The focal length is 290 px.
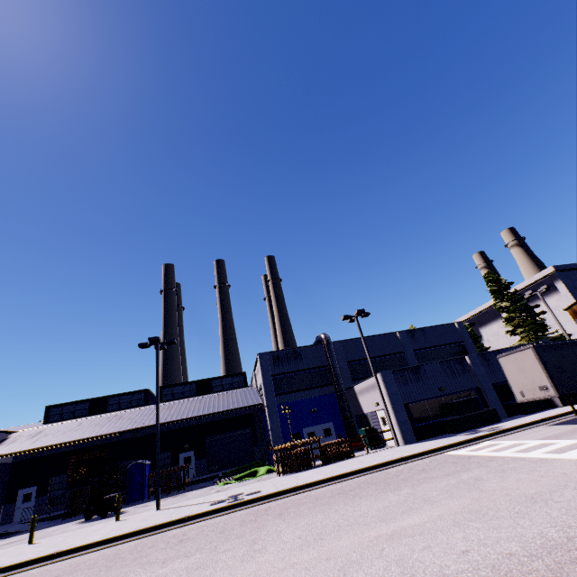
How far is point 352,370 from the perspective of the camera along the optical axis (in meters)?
30.3

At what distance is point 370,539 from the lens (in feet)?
22.4

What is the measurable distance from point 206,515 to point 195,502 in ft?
12.5

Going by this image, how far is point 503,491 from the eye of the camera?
794cm

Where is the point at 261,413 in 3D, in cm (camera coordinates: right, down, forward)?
(-258, 1212, 2800)

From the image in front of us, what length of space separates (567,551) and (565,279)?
5083 centimetres

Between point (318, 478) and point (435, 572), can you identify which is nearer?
point (435, 572)

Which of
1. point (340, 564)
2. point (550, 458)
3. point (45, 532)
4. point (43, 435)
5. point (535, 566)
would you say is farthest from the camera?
point (43, 435)

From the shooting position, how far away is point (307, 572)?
19.6 ft

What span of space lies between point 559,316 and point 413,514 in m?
49.8

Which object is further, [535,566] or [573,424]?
[573,424]

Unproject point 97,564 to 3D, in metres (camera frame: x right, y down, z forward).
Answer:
(-6.43, 9.32, 9.73)

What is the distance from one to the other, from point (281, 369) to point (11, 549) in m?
20.3

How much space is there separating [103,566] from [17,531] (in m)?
20.8

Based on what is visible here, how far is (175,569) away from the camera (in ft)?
25.5

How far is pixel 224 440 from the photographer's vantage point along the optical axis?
31891 mm

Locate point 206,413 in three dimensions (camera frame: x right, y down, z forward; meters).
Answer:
(-7.81, 11.83, 27.33)

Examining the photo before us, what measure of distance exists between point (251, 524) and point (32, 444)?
25.7 m

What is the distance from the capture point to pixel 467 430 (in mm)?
19938

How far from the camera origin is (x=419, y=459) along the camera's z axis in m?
15.0

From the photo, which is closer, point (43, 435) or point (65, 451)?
point (43, 435)

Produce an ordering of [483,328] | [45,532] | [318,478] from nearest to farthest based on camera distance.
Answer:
[318,478]
[45,532]
[483,328]

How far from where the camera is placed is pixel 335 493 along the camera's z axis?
12.0 meters
